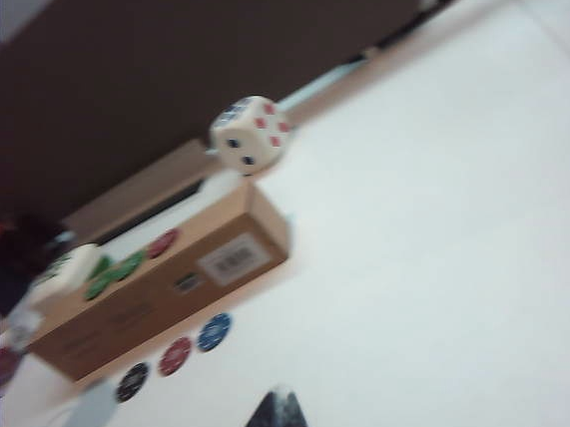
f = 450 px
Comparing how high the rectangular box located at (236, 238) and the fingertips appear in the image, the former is higher.
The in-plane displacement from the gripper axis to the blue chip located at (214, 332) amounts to 0.096 m left and 0.228 m down.
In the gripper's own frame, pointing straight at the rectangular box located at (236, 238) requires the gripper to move down.
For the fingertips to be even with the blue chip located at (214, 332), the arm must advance 0.237 m.
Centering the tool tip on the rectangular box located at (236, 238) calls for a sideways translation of 0.078 m left.
